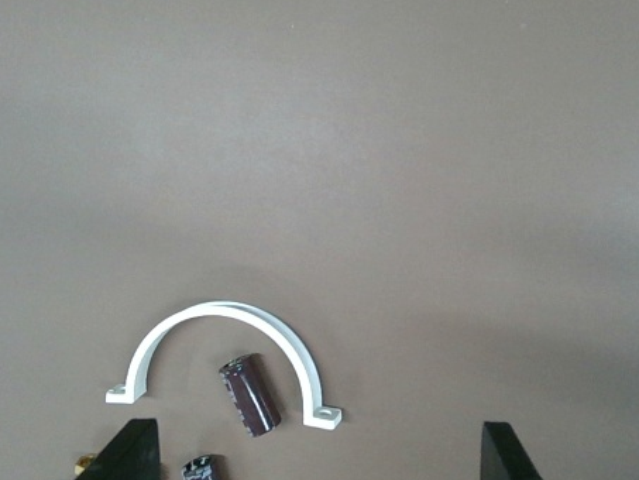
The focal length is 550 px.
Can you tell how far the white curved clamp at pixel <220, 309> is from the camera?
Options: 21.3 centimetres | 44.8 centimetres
44.8 centimetres

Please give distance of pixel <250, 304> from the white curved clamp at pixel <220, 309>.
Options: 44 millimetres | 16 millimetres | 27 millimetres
27 millimetres

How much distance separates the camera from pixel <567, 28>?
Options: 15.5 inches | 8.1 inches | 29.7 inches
15.5 inches

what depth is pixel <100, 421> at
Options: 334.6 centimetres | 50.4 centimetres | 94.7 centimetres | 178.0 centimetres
50.4 centimetres

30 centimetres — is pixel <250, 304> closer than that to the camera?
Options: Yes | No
No

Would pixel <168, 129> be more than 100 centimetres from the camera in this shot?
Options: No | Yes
No

